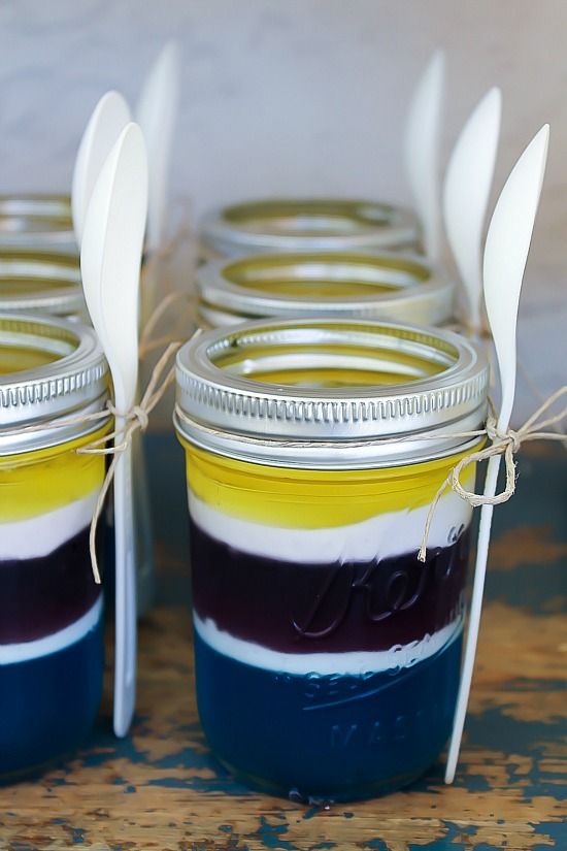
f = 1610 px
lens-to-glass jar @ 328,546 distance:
17.7 inches
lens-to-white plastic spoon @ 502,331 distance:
17.9 inches
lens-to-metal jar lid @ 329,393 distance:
17.4 inches
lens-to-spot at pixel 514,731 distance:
20.0 inches
